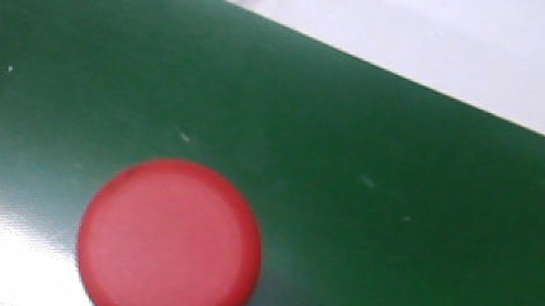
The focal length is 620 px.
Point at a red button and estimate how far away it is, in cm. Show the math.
Position in the image: (168, 240)
Opposite edges: (78, 250), (261, 250)
Apparent span = 261 - 78 = 183 px
Physical span ≈ 3.0 cm
Depth = focal length · physical span / apparent span = 620 · 3.0 / 183 = 10.2 cm
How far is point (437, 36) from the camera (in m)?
0.30
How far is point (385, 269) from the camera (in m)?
0.20
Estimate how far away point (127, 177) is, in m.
0.11
